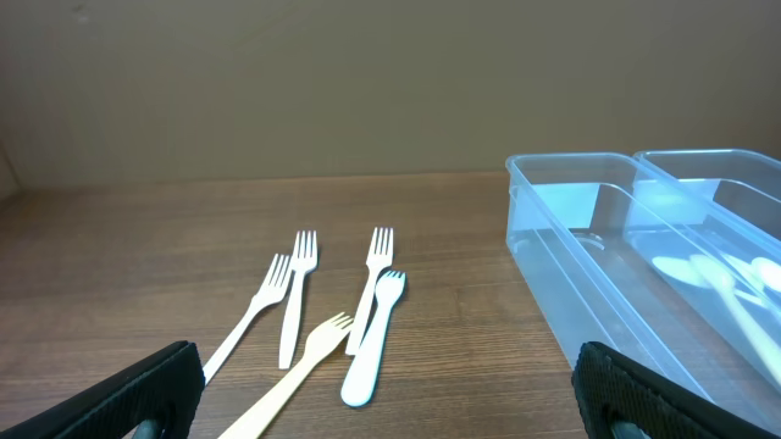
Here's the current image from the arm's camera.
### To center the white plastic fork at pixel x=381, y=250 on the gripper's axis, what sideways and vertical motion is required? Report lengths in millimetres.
left by 12 millimetres, down by 151 millimetres

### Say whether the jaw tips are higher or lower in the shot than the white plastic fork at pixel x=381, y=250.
lower

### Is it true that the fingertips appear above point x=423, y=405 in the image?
yes

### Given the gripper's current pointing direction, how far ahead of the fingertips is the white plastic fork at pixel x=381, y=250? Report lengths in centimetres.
31.0 centimetres

